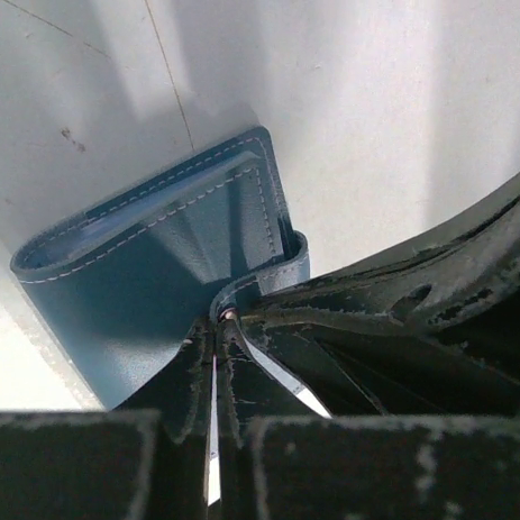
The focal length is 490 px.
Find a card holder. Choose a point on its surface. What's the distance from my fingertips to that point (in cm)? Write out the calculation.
Where the fingertips would meet: pixel (216, 332), depth ≈ 14.9 cm
Card holder: pixel (136, 271), depth ≈ 12.9 cm
Ahead = object depth - fingertip depth = 12.9 - 14.9 = -2.0 cm
Right of the fingertips ≈ -2.1 cm
Down from the fingertips ≈ -1.9 cm
Total distance = sqrt(ahead^2 + right^2 + down^2) = sqrt((-2.0)^2 + (-2.1)^2 + (-1.9)^2) = 3.5 cm
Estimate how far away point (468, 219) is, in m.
0.10
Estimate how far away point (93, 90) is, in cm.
11.6
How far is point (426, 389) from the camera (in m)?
0.10
